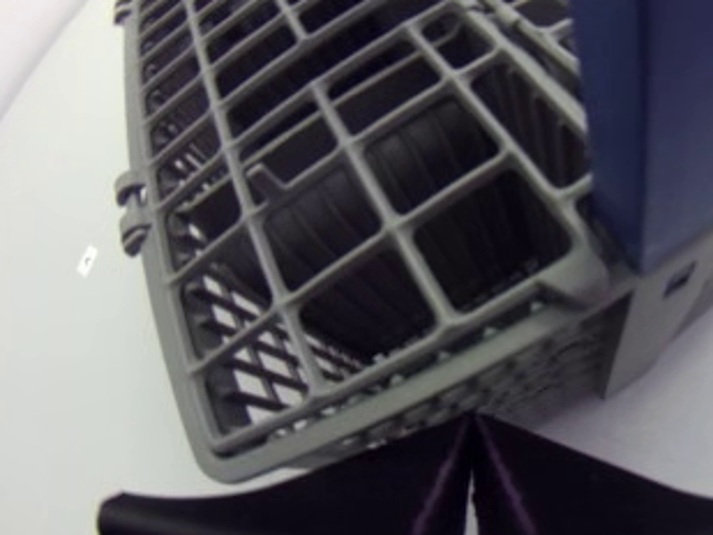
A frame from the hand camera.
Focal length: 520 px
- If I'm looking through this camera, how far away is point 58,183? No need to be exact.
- Somewhere near 0.36 meters.
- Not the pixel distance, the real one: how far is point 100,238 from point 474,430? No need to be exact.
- Approximately 0.29 meters.
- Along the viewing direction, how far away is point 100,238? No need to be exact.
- 0.31 meters from the camera.
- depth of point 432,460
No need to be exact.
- Somewhere near 0.07 meters.
